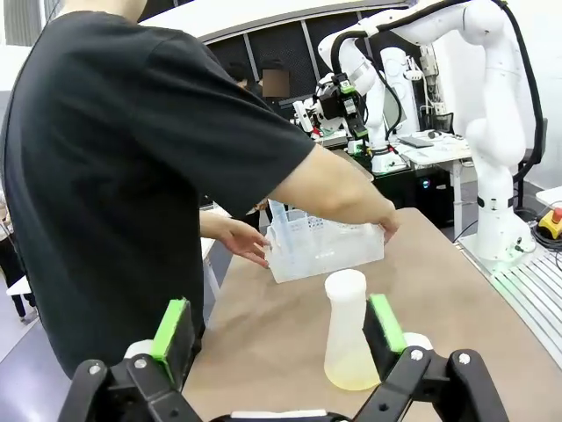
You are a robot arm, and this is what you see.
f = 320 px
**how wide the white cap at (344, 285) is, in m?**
Around 0.051 m.

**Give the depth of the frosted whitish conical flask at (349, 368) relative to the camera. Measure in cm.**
Around 40.6 cm.

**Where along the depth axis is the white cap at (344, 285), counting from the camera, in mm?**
Around 378 mm.

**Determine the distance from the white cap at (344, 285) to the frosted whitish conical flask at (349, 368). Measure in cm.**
Around 13.5 cm.

